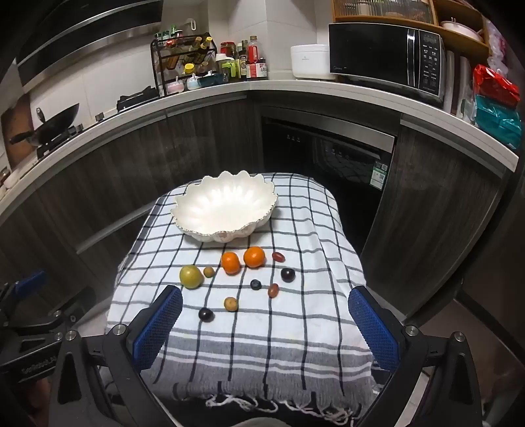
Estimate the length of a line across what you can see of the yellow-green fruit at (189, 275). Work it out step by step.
Actual size ≈ 5.2 cm
Opposite edges: (181, 268), (200, 286)
Apparent size = √((200 − 181)² + (286 − 268)²) = 26 px
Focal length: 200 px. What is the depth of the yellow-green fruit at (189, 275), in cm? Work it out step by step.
Distance from the camera = focal length × actual size ÷ apparent size = 200 × 5.2 ÷ 26 = 40.0 cm
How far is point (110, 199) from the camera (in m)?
0.608
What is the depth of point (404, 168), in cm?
44.4
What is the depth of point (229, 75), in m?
0.812
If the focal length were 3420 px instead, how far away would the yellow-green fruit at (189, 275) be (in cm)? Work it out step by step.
Distance from the camera = focal length × actual size ÷ apparent size = 3420 × 5.2 ÷ 26 = 684.0 cm
